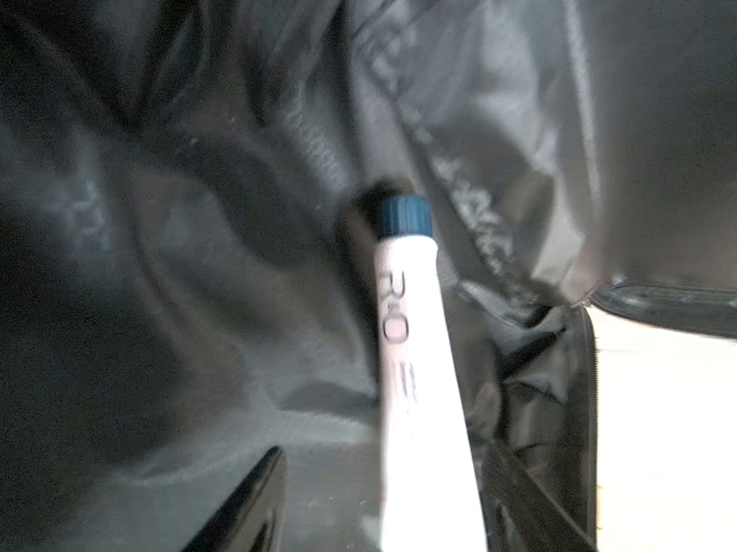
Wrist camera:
Does a leftward translation of the gripper move it toward the blue cap located at (404, 209)?
Nope.
Tell me whether the white tube needs to go down or up in the image to reach the blue cap located at (404, 209).
Up.
Could you check whether the gripper is right or left of the white tube in this image?
Left.
Picture the gripper moving 20 cm forward the way it points: would its fingertips end up short of the blue cap located at (404, 209)?
Nope.
gripper goes 2 cm forward, fingertips short of the white tube?
Yep.
